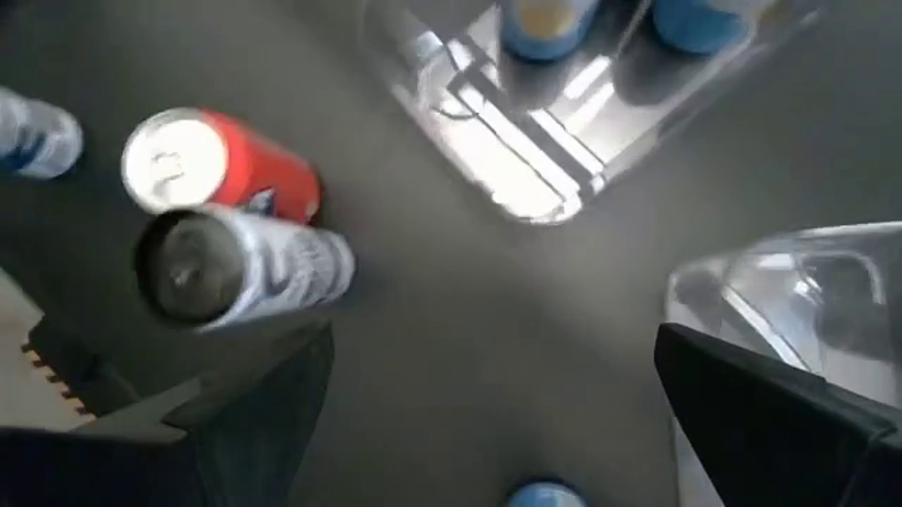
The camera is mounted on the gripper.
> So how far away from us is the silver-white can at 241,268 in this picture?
20.0cm
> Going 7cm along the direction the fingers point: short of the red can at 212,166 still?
yes
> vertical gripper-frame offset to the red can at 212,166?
up: 1.7cm
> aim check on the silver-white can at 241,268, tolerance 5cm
no
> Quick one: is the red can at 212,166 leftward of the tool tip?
yes
